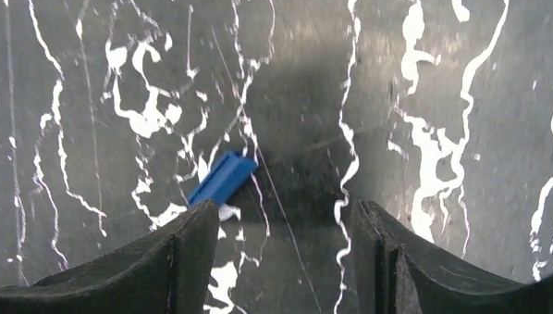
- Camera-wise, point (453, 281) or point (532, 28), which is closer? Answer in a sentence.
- Comparing point (453, 281) and point (532, 28), the smaller distance from the camera belongs to point (453, 281).
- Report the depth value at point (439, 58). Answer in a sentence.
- Seen from the camera, point (439, 58) lies at a depth of 16.3 cm.
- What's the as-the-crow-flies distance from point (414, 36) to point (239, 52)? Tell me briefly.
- Straight-line distance, point (414, 36) to point (239, 52): 7.3 cm.
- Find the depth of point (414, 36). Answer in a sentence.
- Looking through the camera, point (414, 36) is about 16.2 cm away.
